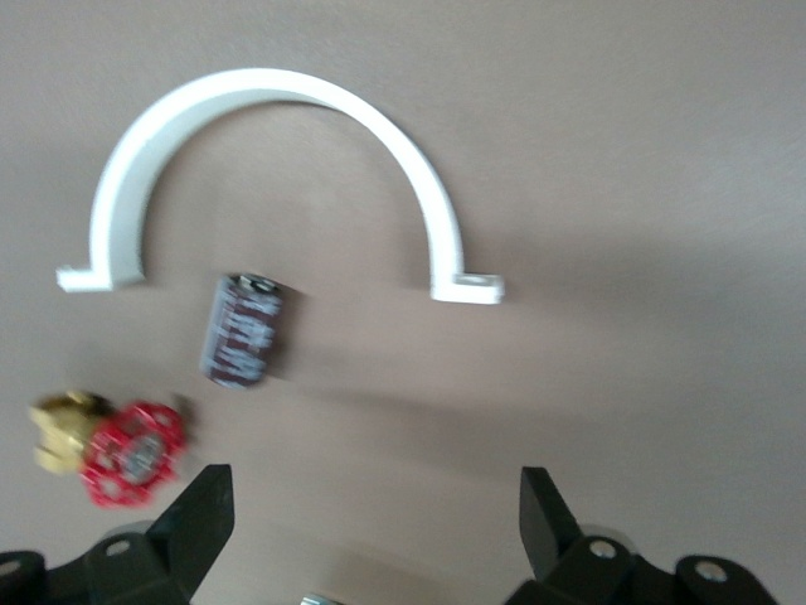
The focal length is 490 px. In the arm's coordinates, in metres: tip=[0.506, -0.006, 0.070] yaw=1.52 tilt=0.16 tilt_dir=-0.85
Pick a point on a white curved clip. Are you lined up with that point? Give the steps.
White curved clip: pixel (178, 116)
Spot straight below the gripper: (404, 403)
Gap right in the picture ≈ -0.090 m
Gap up in the picture ≈ 0.133 m
Picture right, in the arm's axes = (cos(yaw), sin(yaw)) = (cos(1.52), sin(1.52)) = (0.051, 0.999)
Picture up, in the arm's axes = (-sin(yaw), cos(yaw)) = (-0.999, 0.051)
Move = gap right * picture right + gap up * picture up = -0.090 * (0.051, 0.999) + 0.133 * (-0.999, 0.051) = (-0.137, -0.083) m
Target = tip + move = (0.506, -0.006) + (-0.137, -0.083) = (0.369, -0.089) m
Length of the move = sqrt((-0.137)^2 + (-0.083)^2) = 0.160 m
Lined up (within 0.02 m)? 0.160 >= 0.02, so no
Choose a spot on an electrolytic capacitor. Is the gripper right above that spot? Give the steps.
Electrolytic capacitor: pixel (247, 305)
Spot straight below the gripper: (404, 403)
Gap right in the picture ≈ -0.063 m
Gap up in the picture ≈ 0.054 m
Picture right, in the arm's axes = (cos(yaw), sin(yaw)) = (cos(1.52), sin(1.52)) = (0.051, 0.999)
Picture up, in the arm's axes = (-sin(yaw), cos(yaw)) = (-0.999, 0.051)
Move = gap right * picture right + gap up * picture up = -0.063 * (0.051, 0.999) + 0.054 * (-0.999, 0.051) = (-0.057, -0.060) m
Target = tip + move = (0.506, -0.006) + (-0.057, -0.060) = (0.449, -0.066) m
Length of the move = sqrt((-0.057)^2 + (-0.060)^2) = 0.083 m
Lined up (within 0.02 m)? 0.083 >= 0.02, so no
